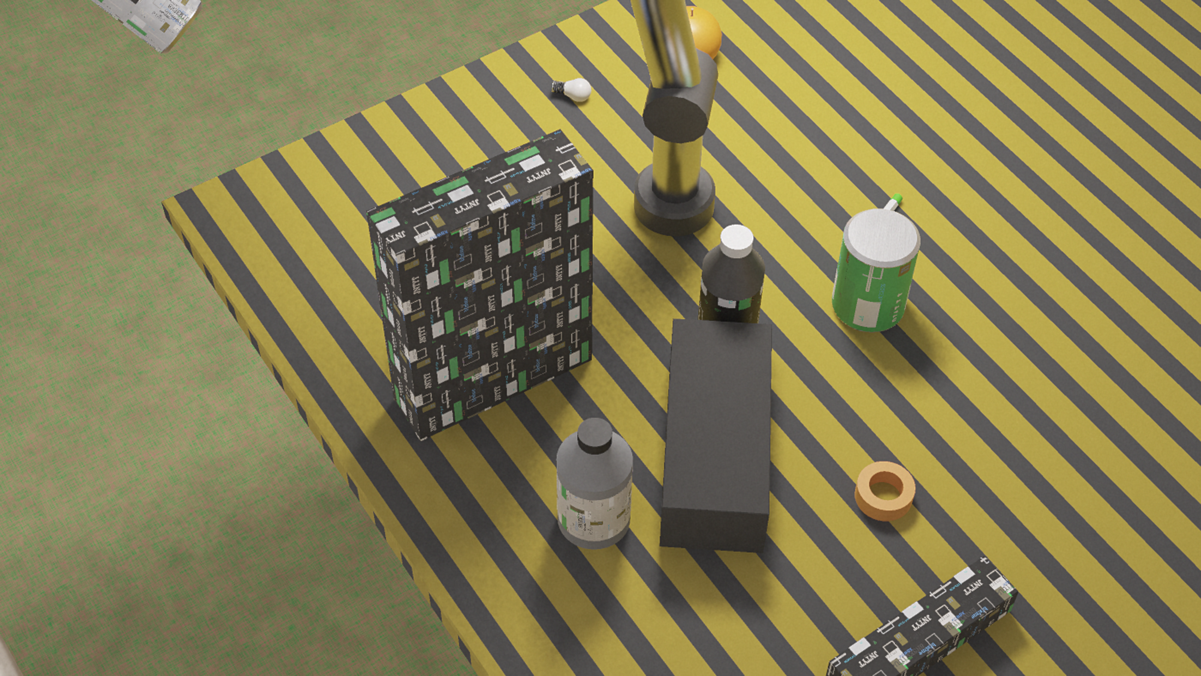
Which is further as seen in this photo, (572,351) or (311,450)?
(311,450)

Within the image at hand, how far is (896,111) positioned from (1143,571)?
1.976 feet

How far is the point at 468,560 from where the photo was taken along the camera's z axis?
161.5 centimetres

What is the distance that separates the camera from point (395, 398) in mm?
1711

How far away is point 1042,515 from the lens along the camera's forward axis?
1649mm

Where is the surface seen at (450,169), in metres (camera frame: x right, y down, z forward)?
(-0.160, -0.181, 1.904)

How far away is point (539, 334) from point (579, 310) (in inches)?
1.76

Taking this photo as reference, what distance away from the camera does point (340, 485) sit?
2.600m

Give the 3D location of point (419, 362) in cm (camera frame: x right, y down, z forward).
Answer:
(-16.2, 2.2, 159.8)

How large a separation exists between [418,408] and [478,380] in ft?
0.208

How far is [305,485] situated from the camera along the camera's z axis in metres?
2.598

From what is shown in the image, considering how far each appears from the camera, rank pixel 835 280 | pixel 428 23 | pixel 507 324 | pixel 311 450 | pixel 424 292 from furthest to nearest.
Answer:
pixel 428 23
pixel 311 450
pixel 835 280
pixel 507 324
pixel 424 292

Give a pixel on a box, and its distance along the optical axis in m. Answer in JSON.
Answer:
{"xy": [486, 281], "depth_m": 1.565}

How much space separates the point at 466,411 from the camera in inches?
66.80

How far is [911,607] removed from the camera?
154.8cm

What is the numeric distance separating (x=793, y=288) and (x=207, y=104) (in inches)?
61.82

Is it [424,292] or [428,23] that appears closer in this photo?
[424,292]

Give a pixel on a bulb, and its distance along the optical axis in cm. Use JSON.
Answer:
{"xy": [573, 89], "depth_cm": 194.8}

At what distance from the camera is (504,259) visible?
1.555 m
